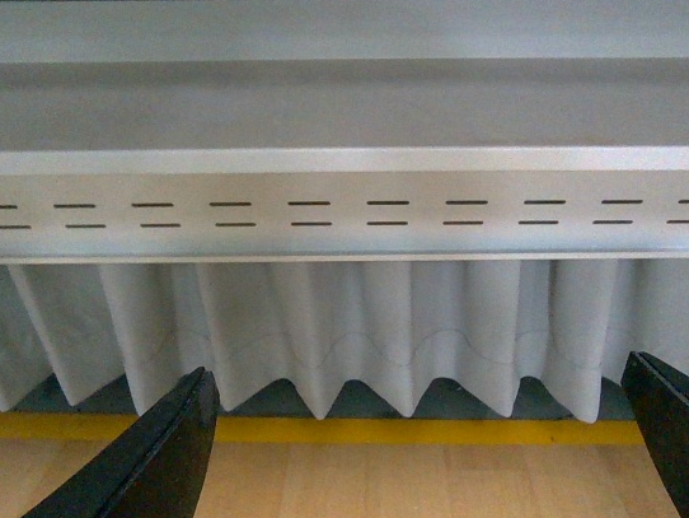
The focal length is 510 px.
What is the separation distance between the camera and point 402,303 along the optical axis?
0.68 meters

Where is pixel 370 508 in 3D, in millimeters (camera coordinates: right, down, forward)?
(36, 340, 688)

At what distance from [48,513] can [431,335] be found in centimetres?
74.1

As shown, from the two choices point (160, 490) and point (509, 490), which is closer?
point (160, 490)

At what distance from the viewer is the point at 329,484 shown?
717 mm

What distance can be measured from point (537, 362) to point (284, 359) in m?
0.40

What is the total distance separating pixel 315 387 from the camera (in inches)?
29.95

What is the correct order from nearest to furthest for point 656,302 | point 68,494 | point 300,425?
point 68,494 < point 656,302 < point 300,425

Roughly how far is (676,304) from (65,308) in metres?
0.87

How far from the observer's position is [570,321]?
70.5cm

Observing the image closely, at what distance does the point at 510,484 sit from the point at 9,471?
72.1 centimetres

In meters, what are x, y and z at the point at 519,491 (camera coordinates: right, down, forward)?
(0.243, 0.324, 0.695)

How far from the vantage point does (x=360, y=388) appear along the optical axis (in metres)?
0.81

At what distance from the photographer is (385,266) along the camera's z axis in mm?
649

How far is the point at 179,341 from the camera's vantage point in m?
0.79

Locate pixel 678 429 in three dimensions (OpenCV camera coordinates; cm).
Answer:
(5.5, 2.8, 8.2)

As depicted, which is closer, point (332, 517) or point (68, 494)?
point (68, 494)

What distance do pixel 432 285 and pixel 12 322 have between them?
646 millimetres

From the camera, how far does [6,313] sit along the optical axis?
778 millimetres

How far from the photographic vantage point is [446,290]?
28.92 inches

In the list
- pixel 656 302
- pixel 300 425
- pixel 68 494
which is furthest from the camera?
pixel 300 425

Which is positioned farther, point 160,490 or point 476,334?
point 476,334

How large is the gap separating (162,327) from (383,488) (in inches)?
15.50
